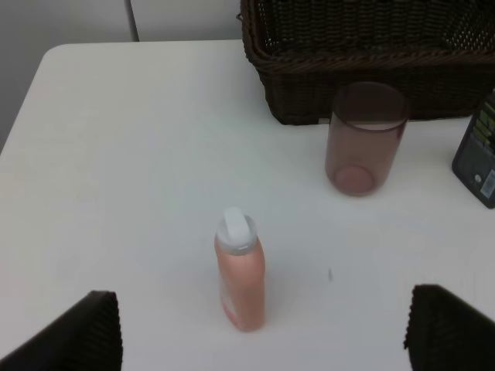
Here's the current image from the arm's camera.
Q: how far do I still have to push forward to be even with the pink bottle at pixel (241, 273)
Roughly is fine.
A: Approx. 7 in.
